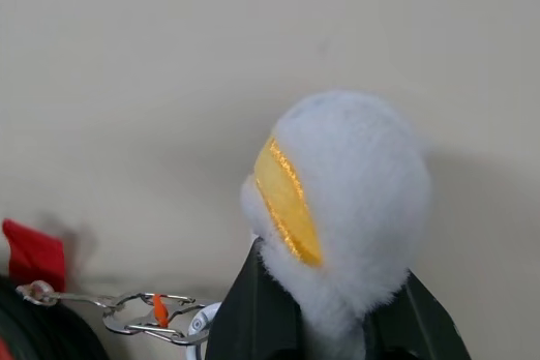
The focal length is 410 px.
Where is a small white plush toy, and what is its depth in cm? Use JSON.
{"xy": [335, 196], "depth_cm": 6.5}
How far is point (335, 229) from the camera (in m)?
0.064
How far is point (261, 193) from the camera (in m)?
0.075
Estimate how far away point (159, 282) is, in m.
0.142
